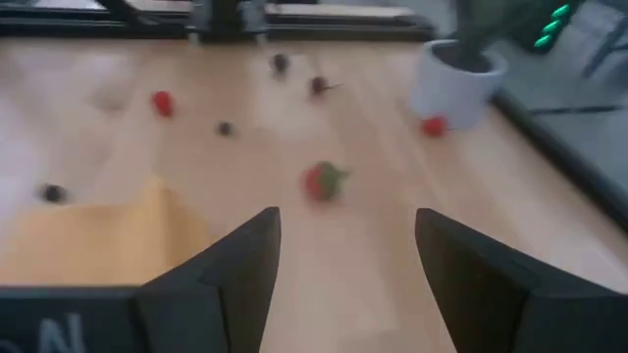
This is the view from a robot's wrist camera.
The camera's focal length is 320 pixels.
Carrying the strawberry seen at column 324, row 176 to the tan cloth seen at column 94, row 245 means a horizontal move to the left in the frame.
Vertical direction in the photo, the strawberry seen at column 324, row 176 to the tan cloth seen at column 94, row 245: down.
